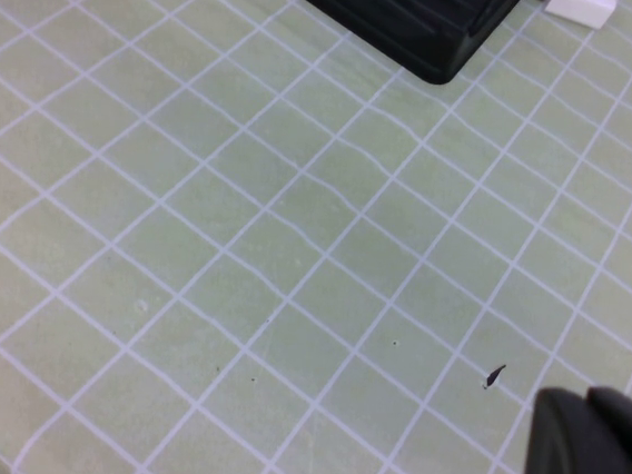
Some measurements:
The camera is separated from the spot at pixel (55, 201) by 38.6cm.
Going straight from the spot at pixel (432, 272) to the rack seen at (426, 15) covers 19.2cm.
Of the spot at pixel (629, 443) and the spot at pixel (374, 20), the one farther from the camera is the spot at pixel (374, 20).
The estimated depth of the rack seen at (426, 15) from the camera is 49.1cm.
